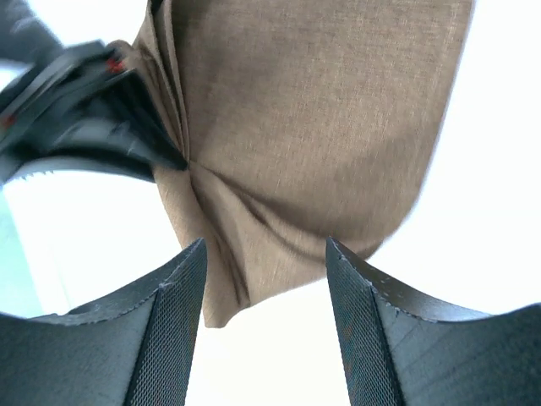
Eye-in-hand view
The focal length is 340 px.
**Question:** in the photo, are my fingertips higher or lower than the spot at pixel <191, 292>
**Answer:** higher

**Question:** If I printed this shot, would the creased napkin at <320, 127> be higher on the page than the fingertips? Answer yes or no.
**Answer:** yes

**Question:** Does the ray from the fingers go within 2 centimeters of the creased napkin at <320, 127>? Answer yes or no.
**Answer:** no

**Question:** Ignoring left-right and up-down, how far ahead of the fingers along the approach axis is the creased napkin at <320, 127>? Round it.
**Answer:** 9 centimeters

